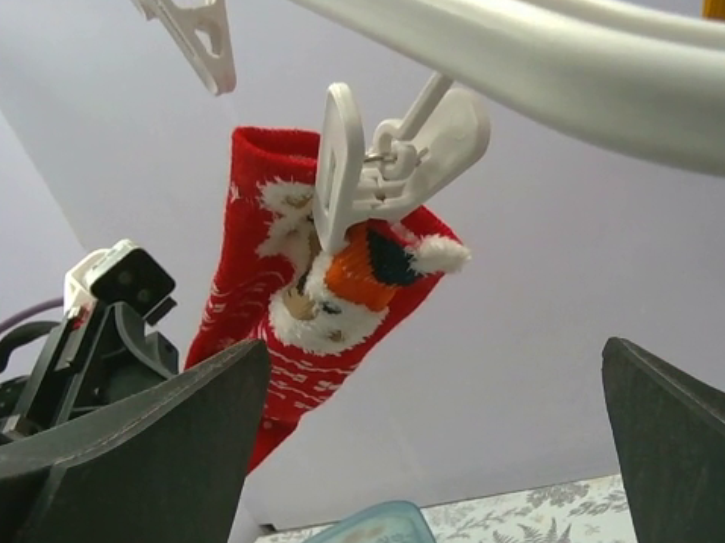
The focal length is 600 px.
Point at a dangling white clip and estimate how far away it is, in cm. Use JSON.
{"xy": [423, 150], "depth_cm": 12.6}
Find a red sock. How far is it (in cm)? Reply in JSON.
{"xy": [322, 308], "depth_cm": 15.9}
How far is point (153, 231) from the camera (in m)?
0.865
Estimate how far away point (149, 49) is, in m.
0.749
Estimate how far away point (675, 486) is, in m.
0.104
